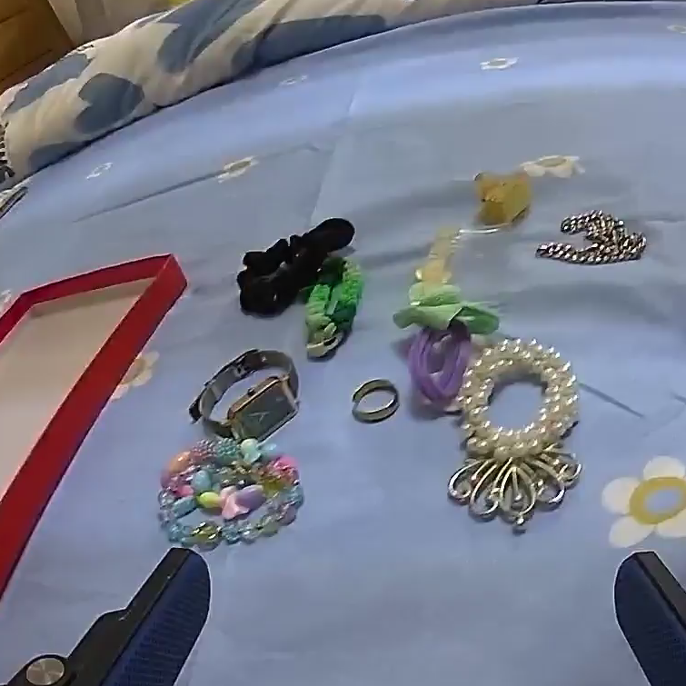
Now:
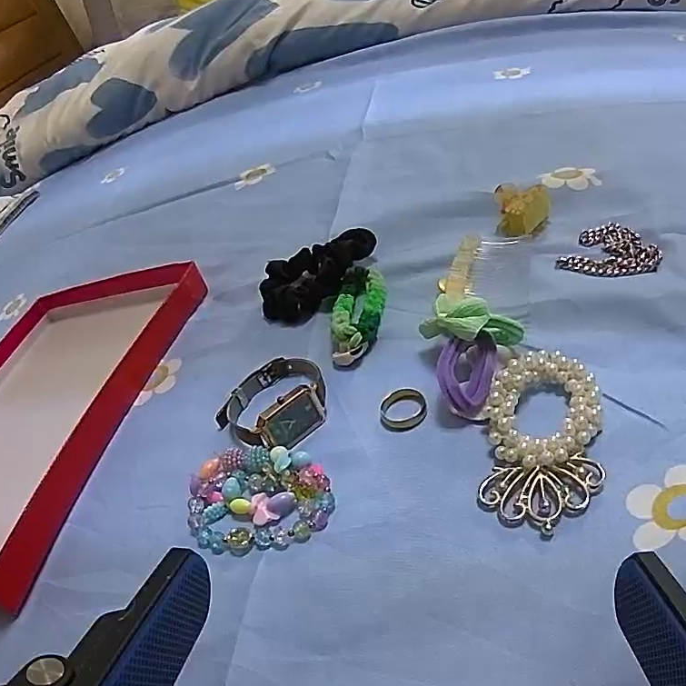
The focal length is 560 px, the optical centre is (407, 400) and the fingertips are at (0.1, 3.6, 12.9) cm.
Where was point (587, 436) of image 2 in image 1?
[563, 427]
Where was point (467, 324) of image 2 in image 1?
[440, 313]
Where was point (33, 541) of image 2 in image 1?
[9, 534]
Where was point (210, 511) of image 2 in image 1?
[180, 504]
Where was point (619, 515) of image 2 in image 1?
[594, 509]
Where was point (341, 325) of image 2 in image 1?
[315, 316]
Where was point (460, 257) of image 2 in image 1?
[438, 246]
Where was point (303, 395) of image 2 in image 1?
[274, 387]
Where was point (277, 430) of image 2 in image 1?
[248, 422]
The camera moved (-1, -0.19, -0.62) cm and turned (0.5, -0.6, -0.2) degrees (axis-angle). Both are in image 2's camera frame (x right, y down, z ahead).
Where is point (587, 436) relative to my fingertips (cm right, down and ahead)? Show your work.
Same point in image 1: (563, 427)
Lens distortion: too large to triangulate
Depth by eye ≈ 23.0 cm
Right of the camera ≈ 7.7 cm
Down from the camera ≈ 1.5 cm
From the fingertips = (right, down, depth) - fingertips = (7.7, 1.5, 23.0) - (0.1, 3.6, 12.9) = (7.6, -2.1, 10.1) cm
Would the fingertips close on that exact spot? no
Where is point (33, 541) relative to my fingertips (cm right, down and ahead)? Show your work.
Same point in image 1: (9, 534)
Lens distortion: too large to triangulate
Depth by eye ≈ 24.8 cm
Right of the camera ≈ -20.4 cm
Down from the camera ≈ 7.6 cm
From the fingertips = (right, down, depth) - fingertips = (-20.4, 7.6, 24.8) - (0.1, 3.6, 12.9) = (-20.5, 4.0, 11.9) cm
Would the fingertips close on that exact spot? no
